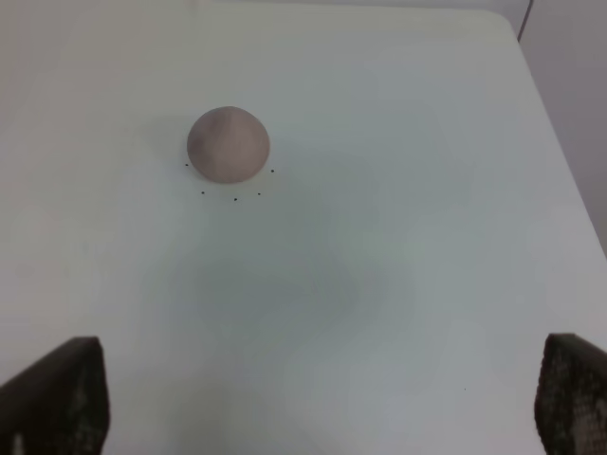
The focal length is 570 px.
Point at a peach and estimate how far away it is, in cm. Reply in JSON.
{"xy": [228, 142], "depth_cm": 46.0}
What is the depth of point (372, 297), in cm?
42.7
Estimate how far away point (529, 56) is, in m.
0.72
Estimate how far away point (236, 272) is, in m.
0.44
